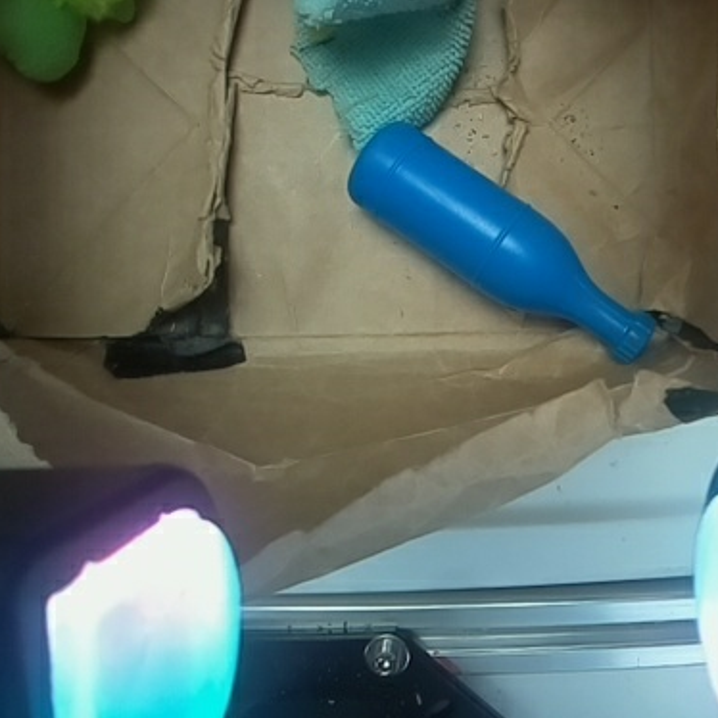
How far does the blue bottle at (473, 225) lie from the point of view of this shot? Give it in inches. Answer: 8.1 inches
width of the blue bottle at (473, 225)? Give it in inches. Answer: 1.2 inches
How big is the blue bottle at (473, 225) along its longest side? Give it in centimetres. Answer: 11.5 centimetres
